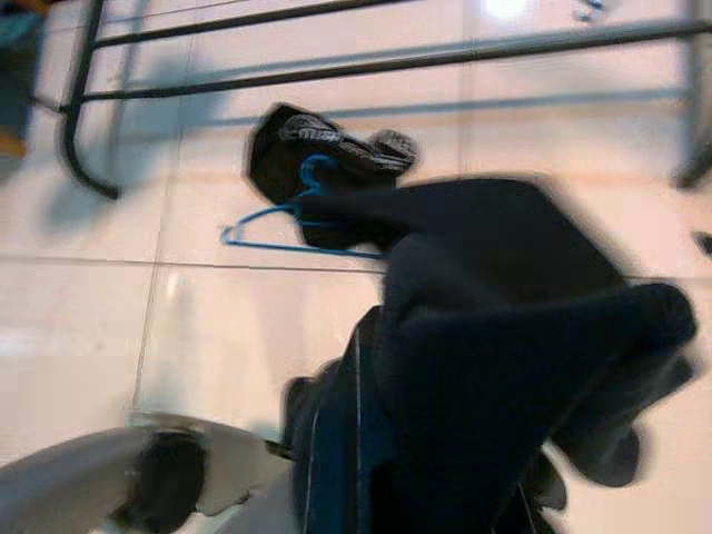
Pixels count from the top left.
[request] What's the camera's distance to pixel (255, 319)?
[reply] 79.5 cm
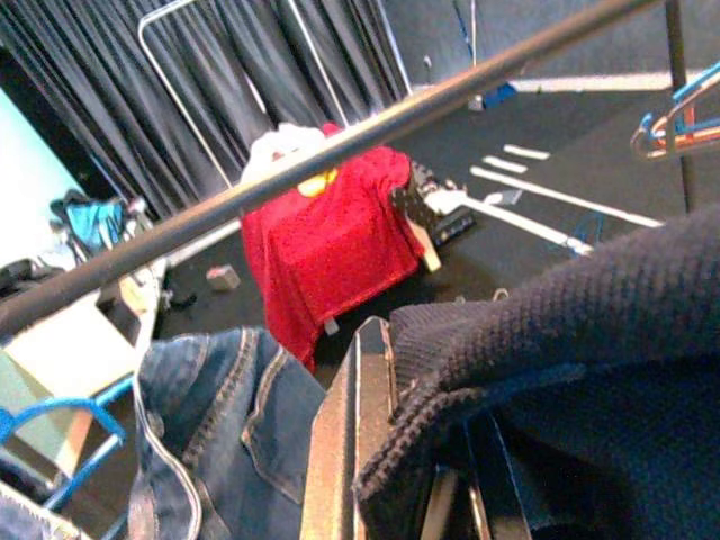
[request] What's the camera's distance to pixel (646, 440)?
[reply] 6.2 cm
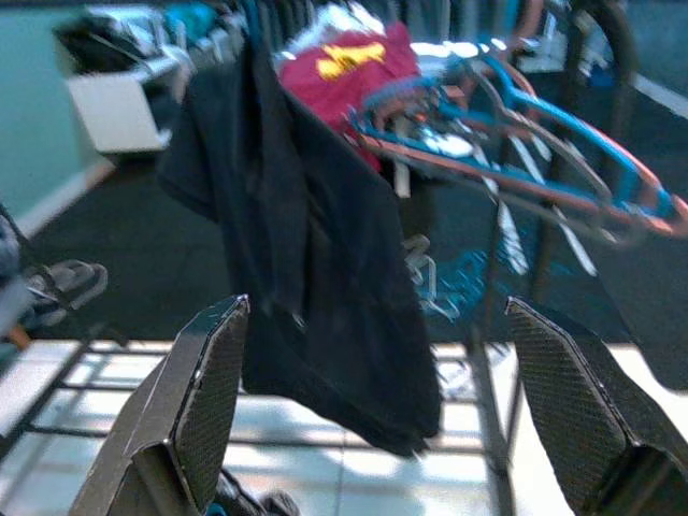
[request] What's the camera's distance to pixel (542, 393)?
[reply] 9.6 cm
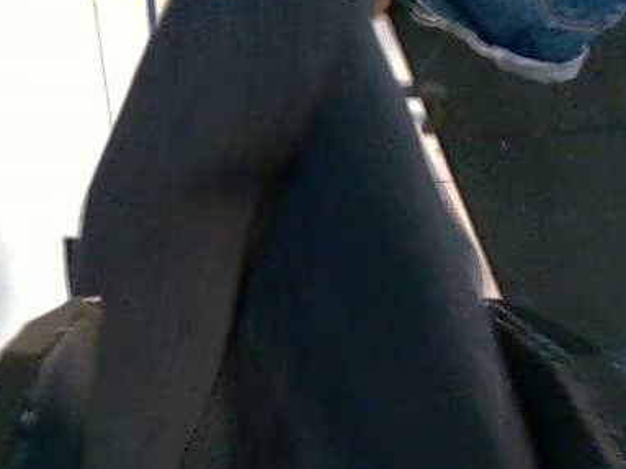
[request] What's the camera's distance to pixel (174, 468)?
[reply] 12.6 cm
